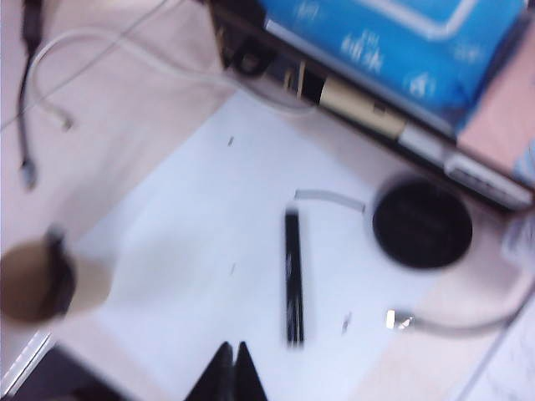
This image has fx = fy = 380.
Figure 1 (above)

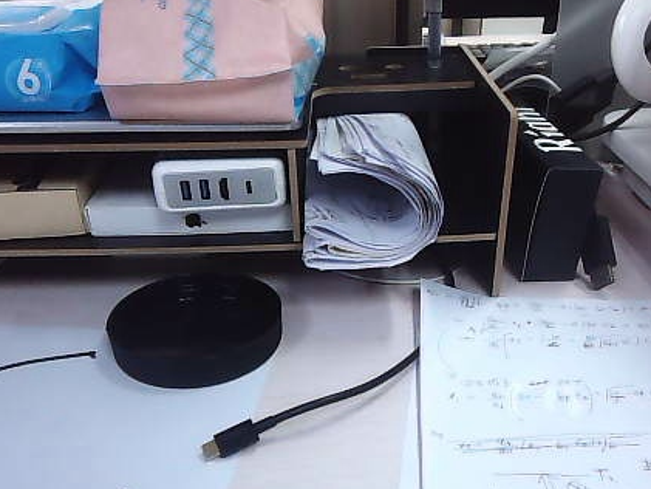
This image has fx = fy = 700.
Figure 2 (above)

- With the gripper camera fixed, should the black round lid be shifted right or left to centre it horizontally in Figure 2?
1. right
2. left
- 1
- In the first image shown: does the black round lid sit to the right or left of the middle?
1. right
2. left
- 1
